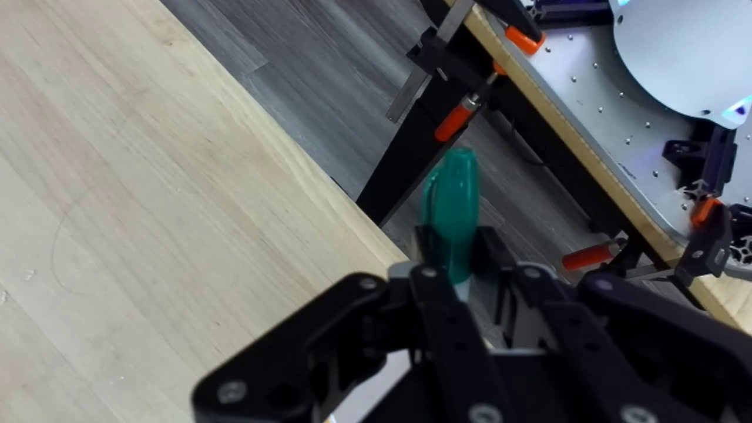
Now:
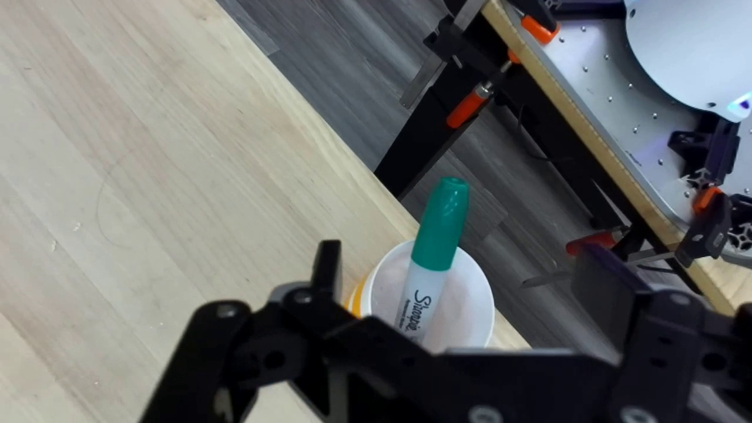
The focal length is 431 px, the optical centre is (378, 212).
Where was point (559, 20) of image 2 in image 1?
[544, 29]
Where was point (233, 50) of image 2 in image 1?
[201, 75]
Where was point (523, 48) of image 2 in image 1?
[509, 59]
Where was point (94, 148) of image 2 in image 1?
[49, 187]
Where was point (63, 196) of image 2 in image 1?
[15, 242]
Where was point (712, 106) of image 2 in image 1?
[706, 113]
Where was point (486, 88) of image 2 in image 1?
[473, 100]
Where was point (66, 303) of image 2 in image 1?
[17, 360]
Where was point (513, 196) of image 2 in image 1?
[510, 202]
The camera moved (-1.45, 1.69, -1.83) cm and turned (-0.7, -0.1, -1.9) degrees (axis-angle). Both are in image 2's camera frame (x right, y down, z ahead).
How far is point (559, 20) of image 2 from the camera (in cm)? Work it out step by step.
In image 1: (544, 29)
Lens distortion: small
With the camera's turn undone = (544, 29) rotated by (0.7, 0.1, 1.9) degrees = (552, 28)
Shift in y = 28 - 20 = 8 px, too small to triangulate
Depth by eye ≈ 45.7 cm
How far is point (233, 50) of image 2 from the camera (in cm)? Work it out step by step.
In image 1: (201, 75)
Lens distortion: small
With the camera's turn undone = (201, 75) rotated by (0.7, 0.1, 1.9) degrees = (206, 63)
Shift in x = 206 - 233 = -27 px
Pixels from centre = 206 - 378 = -172 px
Depth = (focal length · move right - pixels from centre · move ahead) / shift = (431 · (-1.45) - (-172) · (-1.83)) / (-27) = (-624.95 - 314.76) / (-27) = -939.71 / (-27) = 34.8 cm
